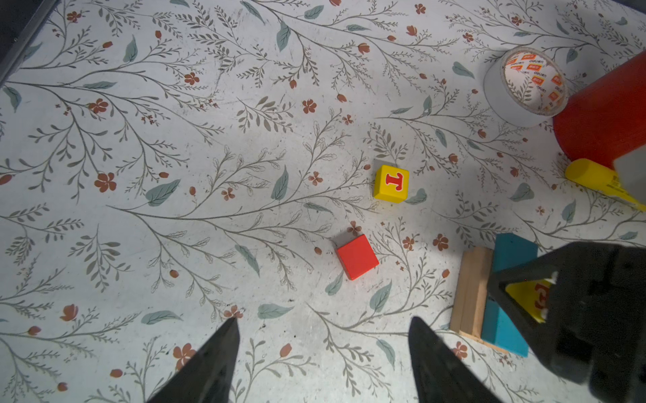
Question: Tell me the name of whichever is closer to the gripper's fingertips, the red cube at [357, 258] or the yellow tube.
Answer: the red cube

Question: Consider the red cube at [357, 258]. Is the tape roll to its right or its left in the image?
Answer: right

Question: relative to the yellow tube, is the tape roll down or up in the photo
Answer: up

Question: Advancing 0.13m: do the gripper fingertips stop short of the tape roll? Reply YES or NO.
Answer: YES

